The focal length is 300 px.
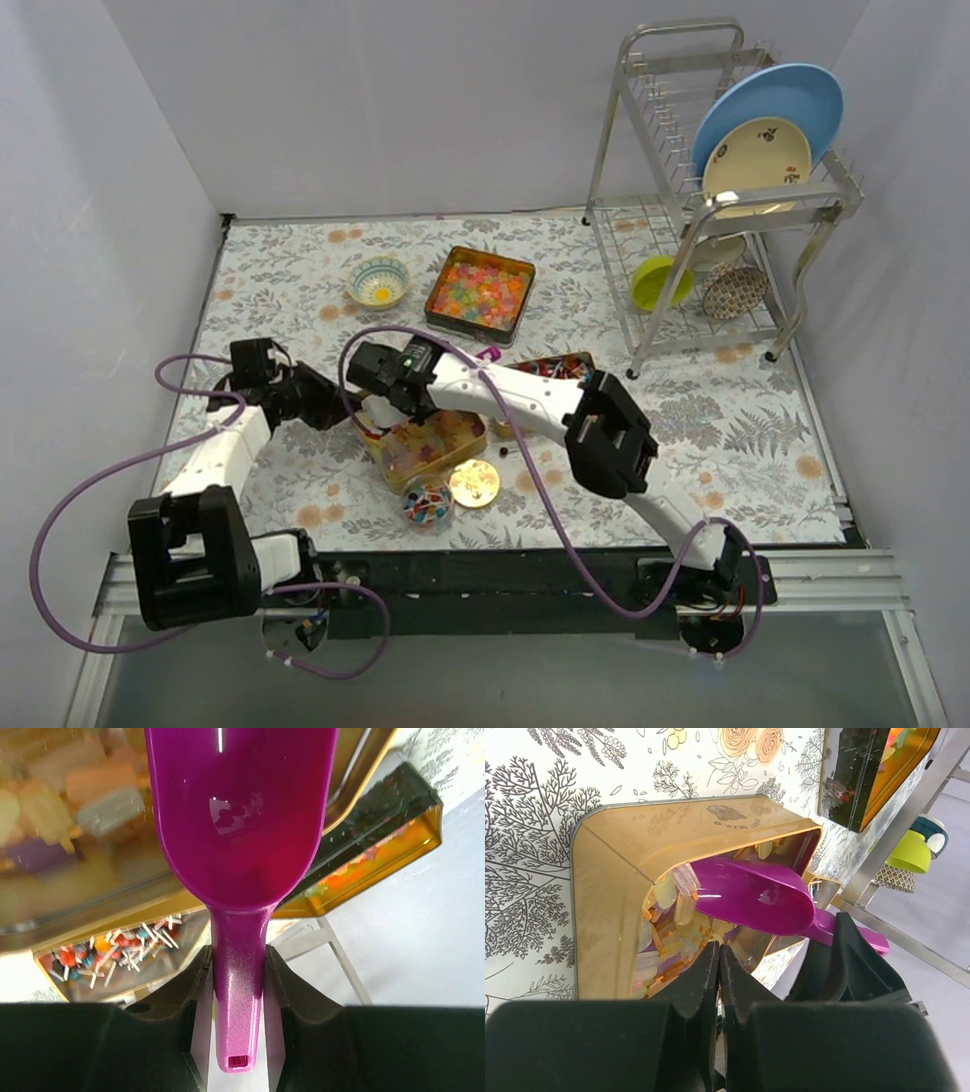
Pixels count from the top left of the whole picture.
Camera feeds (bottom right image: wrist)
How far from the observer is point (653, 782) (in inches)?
6.38

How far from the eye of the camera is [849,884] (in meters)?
0.54

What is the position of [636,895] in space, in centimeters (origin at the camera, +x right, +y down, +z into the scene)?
(-3.5, -0.7, 12.3)

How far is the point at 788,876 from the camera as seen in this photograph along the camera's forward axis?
21.7 cm

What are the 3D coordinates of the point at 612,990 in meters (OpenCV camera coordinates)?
(-0.062, 0.044, 0.168)

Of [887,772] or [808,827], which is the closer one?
[808,827]

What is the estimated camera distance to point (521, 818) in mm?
124

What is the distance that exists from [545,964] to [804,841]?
0.678 ft

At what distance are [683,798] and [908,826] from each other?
0.46 meters

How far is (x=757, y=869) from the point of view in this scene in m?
0.21

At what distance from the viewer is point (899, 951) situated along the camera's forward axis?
0.79 metres

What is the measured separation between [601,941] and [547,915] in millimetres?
33

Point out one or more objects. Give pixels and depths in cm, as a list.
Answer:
- scoop (750, 898): 24.5 cm

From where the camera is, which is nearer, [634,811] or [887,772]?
[634,811]

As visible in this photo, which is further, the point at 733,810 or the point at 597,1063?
the point at 733,810

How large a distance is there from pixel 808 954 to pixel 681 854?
0.17 metres

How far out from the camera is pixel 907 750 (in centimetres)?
38.1

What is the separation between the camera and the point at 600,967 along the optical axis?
0.557ft
